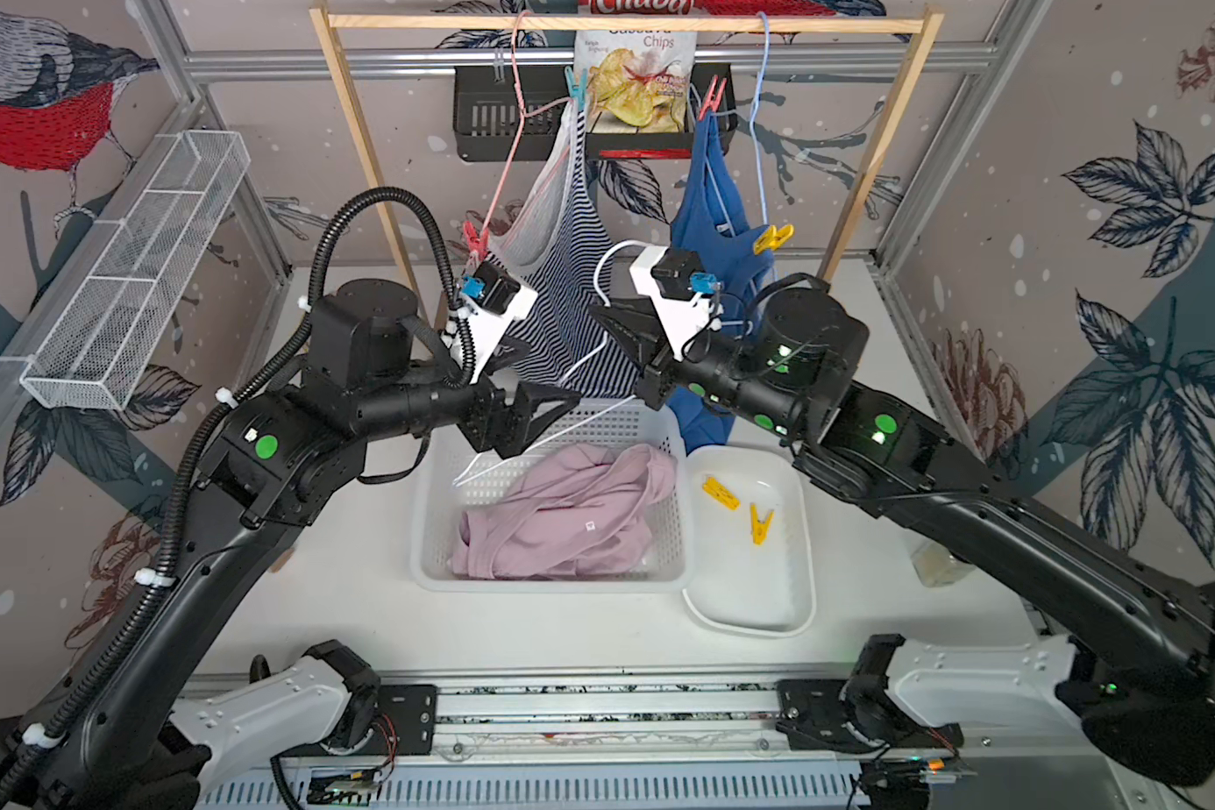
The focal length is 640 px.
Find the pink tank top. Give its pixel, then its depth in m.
(586, 506), 0.861 m
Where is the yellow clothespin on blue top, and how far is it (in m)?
(772, 241), 0.642 m
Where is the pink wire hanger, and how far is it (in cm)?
(520, 121), 69.7 cm
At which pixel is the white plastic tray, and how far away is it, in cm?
(745, 508), 91.8 cm
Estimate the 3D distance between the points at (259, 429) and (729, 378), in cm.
34.8
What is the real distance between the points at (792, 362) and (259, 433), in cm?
36.2
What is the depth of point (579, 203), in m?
0.933
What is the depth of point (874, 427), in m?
0.468
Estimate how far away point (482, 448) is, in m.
0.523
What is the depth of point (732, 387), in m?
0.511
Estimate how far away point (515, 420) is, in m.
0.512
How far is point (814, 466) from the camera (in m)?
0.468
